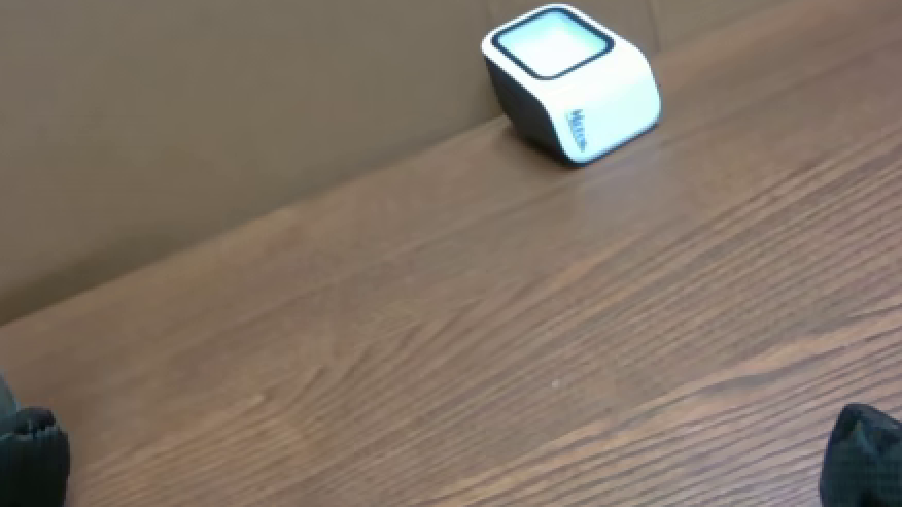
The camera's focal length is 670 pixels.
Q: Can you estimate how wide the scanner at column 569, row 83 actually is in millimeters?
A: 115
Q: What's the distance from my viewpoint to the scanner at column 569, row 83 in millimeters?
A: 487
